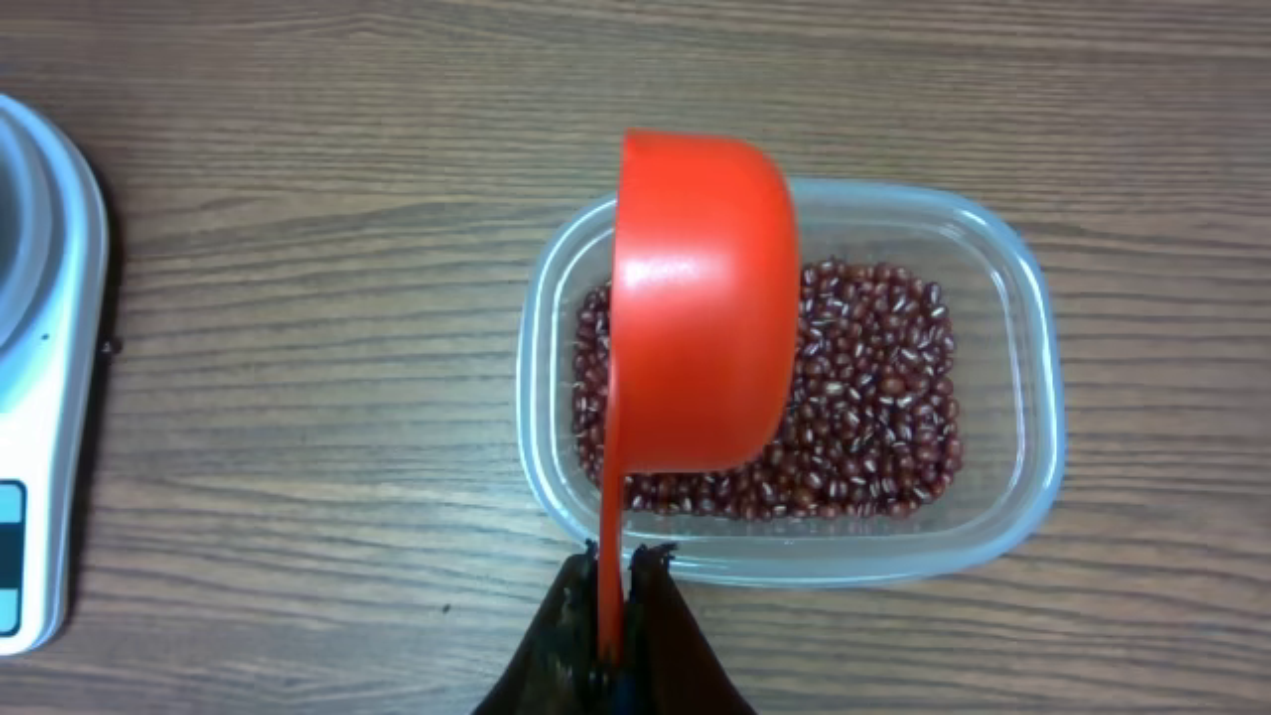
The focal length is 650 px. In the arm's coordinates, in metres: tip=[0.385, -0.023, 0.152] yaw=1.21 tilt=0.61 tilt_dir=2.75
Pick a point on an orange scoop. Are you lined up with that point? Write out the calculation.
Orange scoop: at (704, 300)
Going straight down, the gripper lands at: (621, 524)
Offset right in the image: about 0.010 m
Offset up in the image: about 0.041 m
Image right, in the arm's axes = (cos(yaw), sin(yaw)) = (cos(1.21), sin(1.21)) = (0.353, 0.936)
Image up, in the arm's axes = (-sin(yaw), cos(yaw)) = (-0.936, 0.353)
Move = offset right * image right + offset up * image up = 0.010 * (0.353, 0.936) + 0.041 * (-0.936, 0.353) = (-0.035, 0.024) m
Target = tip + move = (0.385, -0.023) + (-0.035, 0.024) = (0.350, 0.001) m
Length of the move = sqrt((-0.035)^2 + 0.024^2) = 0.042 m
Lined up (within 0.02 m)? 0.042 >= 0.02, so no
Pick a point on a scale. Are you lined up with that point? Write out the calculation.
Scale: at (54, 247)
Going straight down, the gripper lands at: (621, 524)
Offset right in the image: about -0.217 m
Offset up in the image: about 0.098 m
Image right, in the arm's axes = (cos(yaw), sin(yaw)) = (cos(1.21), sin(1.21)) = (0.353, 0.936)
Image up, in the arm's axes = (-sin(yaw), cos(yaw)) = (-0.936, 0.353)
Move = offset right * image right + offset up * image up = -0.217 * (0.353, 0.936) + 0.098 * (-0.936, 0.353) = (-0.168, -0.169) m
Target = tip + move = (0.385, -0.023) + (-0.168, -0.169) = (0.217, -0.192) m
Length of the move = sqrt((-0.168)^2 + (-0.169)^2) = 0.238 m
Lined up (within 0.02 m)? 0.238 >= 0.02, so no
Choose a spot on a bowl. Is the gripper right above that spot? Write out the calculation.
Bowl: at (910, 227)
Going straight down, the gripper lands at: (621, 524)
Offset right in the image: about 0.090 m
Offset up in the image: about 0.095 m
Image right, in the arm's axes = (cos(yaw), sin(yaw)) = (cos(1.21), sin(1.21)) = (0.353, 0.936)
Image up, in the arm's axes = (-sin(yaw), cos(yaw)) = (-0.936, 0.353)
Move = offset right * image right + offset up * image up = 0.090 * (0.353, 0.936) + 0.095 * (-0.936, 0.353) = (-0.057, 0.118) m
Target = tip + move = (0.385, -0.023) + (-0.057, 0.118) = (0.328, 0.095) m
Length of the move = sqrt((-0.057)^2 + 0.118^2) = 0.131 m
Lined up (within 0.02 m)? 0.131 >= 0.02, so no
